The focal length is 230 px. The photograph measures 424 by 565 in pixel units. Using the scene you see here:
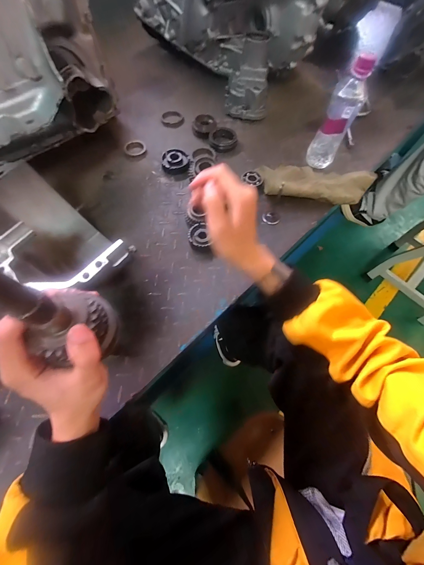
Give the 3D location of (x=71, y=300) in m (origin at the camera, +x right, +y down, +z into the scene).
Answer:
(-0.117, 0.015, 0.190)

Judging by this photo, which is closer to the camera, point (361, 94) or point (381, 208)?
point (361, 94)

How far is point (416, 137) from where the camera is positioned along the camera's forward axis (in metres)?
1.121

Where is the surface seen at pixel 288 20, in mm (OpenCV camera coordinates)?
(190, -650, 565)

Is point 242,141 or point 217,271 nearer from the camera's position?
point 217,271

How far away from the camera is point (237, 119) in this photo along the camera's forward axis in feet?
2.062

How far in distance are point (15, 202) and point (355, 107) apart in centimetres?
64.6

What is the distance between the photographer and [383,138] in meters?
0.625

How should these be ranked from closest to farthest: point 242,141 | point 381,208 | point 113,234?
1. point 113,234
2. point 242,141
3. point 381,208

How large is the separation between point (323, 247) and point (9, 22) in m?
1.245

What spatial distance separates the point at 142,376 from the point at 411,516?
455mm

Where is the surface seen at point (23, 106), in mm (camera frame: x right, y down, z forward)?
(-300, -280, 362)

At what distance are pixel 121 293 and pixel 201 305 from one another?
0.145 metres

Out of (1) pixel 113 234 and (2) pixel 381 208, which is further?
(2) pixel 381 208

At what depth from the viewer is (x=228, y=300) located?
41.8 centimetres

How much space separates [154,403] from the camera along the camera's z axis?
87.1 cm

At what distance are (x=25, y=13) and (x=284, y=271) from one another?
49.5cm

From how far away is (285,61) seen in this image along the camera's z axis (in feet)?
2.110

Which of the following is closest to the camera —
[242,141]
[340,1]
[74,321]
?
[74,321]

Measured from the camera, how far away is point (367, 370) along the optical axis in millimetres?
280

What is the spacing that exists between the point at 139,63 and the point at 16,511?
106.4 cm

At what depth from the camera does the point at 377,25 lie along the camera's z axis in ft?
2.738

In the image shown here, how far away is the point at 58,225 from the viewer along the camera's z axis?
0.432 m
